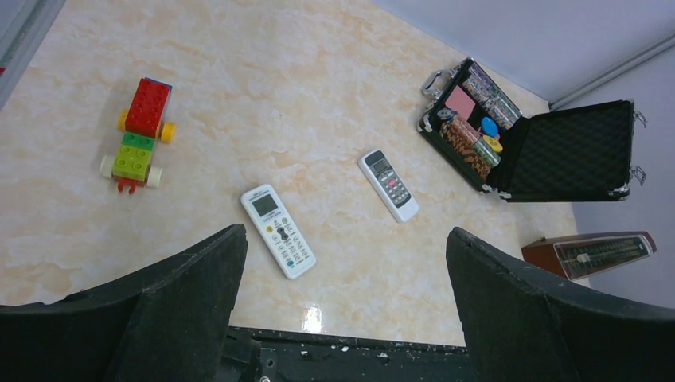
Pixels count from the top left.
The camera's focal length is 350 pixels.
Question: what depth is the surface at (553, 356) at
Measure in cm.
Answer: 7.1

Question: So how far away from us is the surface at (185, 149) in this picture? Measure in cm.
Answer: 46.1

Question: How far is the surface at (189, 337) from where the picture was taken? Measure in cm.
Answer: 9.7

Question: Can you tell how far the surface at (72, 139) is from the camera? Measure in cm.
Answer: 40.1

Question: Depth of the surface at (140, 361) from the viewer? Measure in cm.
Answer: 7.4

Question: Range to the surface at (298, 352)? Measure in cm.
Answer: 43.9

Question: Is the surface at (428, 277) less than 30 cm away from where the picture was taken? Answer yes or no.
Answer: No

